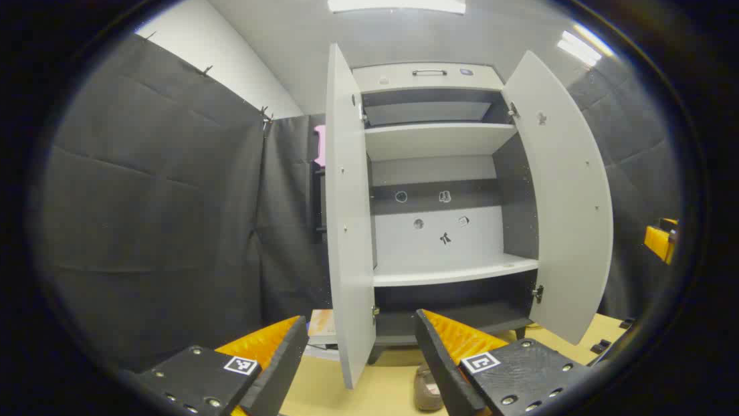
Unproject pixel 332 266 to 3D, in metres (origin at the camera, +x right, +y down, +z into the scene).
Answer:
(-0.052, 0.096, 0.295)

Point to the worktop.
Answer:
[354,394]

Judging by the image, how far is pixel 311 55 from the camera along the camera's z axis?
6.714 ft

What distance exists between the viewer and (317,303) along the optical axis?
108.6 cm

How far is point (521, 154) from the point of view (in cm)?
52.7

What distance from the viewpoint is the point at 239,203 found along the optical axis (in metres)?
1.024

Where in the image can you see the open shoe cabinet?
[441,200]

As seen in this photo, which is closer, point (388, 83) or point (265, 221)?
point (388, 83)

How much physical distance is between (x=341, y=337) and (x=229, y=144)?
3.999 ft

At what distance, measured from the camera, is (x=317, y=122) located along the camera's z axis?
133.8 cm

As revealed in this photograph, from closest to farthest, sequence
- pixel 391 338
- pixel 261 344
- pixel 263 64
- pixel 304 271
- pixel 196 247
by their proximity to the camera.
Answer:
pixel 261 344, pixel 391 338, pixel 196 247, pixel 304 271, pixel 263 64

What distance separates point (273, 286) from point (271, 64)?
3.060 meters

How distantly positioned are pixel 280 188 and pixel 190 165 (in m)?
0.583

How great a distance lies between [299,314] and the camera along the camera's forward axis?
3.492ft

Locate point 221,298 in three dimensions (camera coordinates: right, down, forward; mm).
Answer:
(-698, 497, 752)

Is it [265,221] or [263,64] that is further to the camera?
[263,64]

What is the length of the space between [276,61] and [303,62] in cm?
38.3

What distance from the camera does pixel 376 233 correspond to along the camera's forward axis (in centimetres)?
83.4

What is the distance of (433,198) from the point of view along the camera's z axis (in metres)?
0.797
